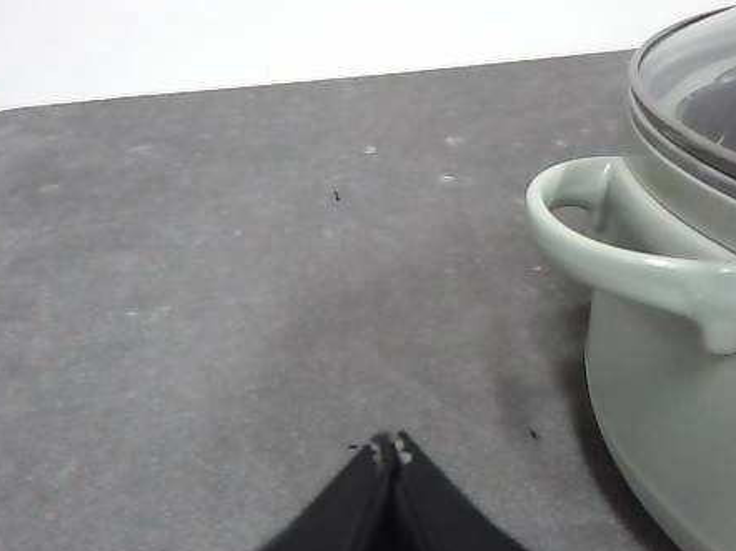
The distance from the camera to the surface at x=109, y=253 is 467 millimetres.
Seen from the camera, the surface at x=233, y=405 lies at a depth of 331 millimetres.
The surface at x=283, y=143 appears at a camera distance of 609 millimetres.
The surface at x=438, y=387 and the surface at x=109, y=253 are 242 millimetres apart.
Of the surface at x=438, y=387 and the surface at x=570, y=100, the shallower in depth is the surface at x=438, y=387.
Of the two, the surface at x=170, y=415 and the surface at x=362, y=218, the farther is the surface at x=362, y=218.
